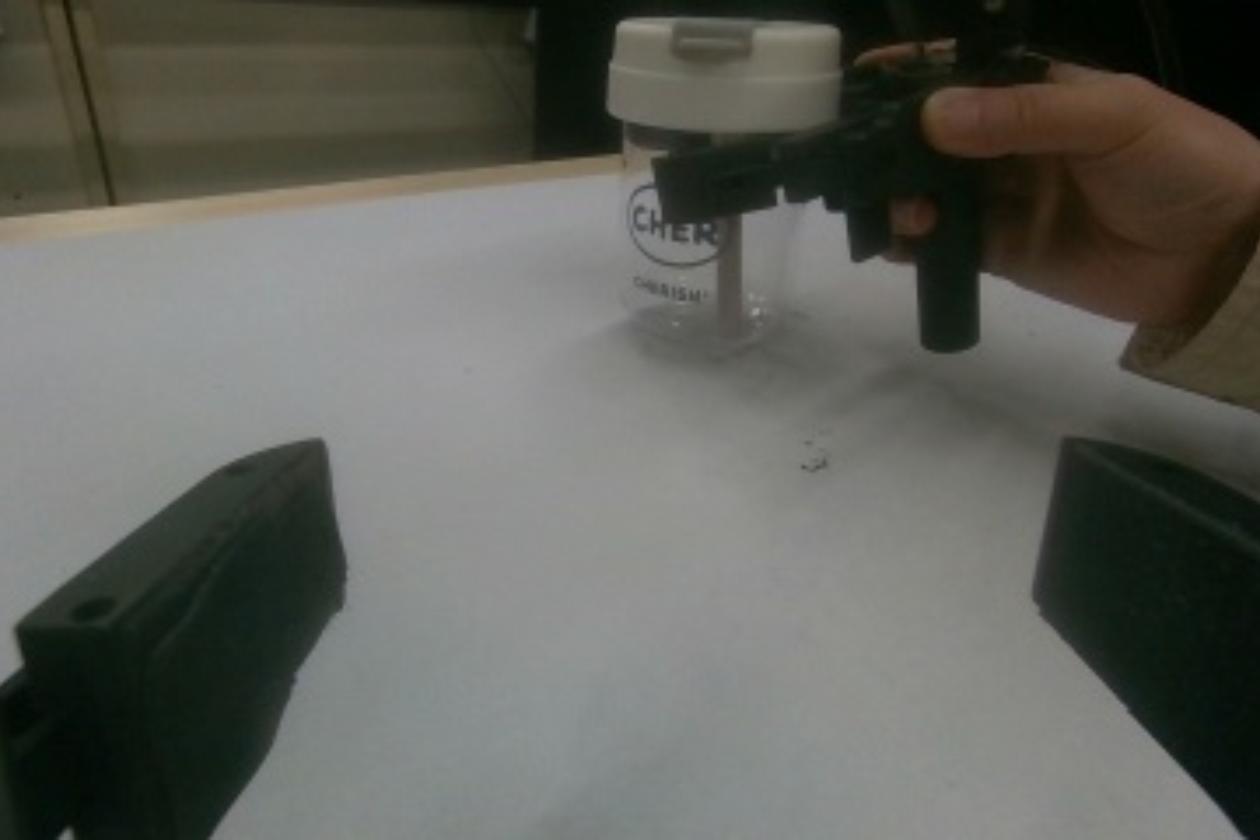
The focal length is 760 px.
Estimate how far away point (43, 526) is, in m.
0.201
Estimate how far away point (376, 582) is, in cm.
19.7
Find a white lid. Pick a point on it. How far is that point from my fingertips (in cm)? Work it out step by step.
Where the fingertips would meet: pixel (677, 470), depth ≈ 11.4 cm
White lid: pixel (708, 75), depth ≈ 24.3 cm
Forward = object depth − fingertip depth = 24.3 − 11.4 = 12.9 cm
Right of the fingertips ≈ 2.1 cm
Down from the fingertips ≈ -11.8 cm
Straight-line distance = √(forward² + right² + down²) = √(12.9² + 2.1² + (-11.8)²) = 17.6 cm
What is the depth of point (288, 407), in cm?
25.9
